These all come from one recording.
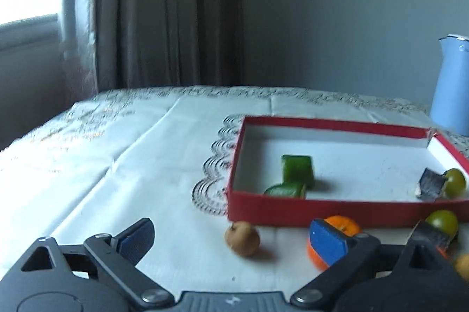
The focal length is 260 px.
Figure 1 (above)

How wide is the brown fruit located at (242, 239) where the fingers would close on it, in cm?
2.9
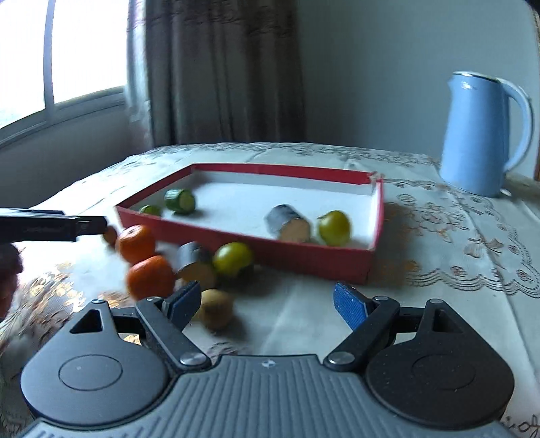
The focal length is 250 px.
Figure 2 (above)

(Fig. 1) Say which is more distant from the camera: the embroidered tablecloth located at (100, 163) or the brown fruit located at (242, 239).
embroidered tablecloth
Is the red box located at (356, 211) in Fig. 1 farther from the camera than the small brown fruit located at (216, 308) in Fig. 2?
Yes
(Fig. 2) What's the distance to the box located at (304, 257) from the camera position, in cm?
20.2
